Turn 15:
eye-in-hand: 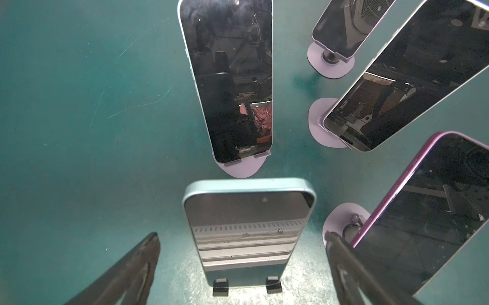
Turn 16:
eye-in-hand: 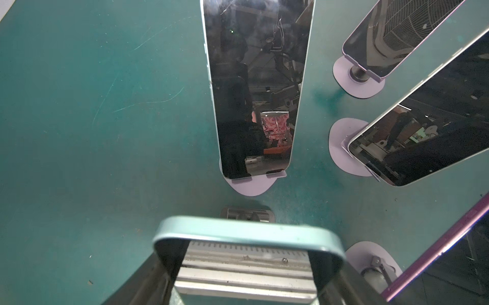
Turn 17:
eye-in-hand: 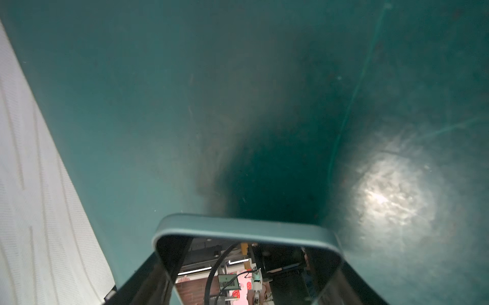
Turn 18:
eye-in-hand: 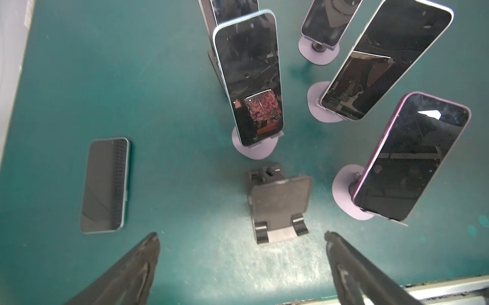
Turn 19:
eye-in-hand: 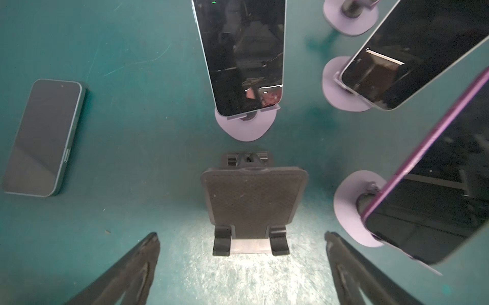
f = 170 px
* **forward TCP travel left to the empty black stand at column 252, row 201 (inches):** 1.3
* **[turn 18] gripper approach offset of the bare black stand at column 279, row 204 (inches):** 3.5
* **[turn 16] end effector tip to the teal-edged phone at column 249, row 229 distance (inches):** 1.6
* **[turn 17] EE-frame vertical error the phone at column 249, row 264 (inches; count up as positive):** -0.2
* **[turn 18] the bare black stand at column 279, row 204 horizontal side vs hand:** right
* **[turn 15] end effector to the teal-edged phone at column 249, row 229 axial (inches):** 0.4
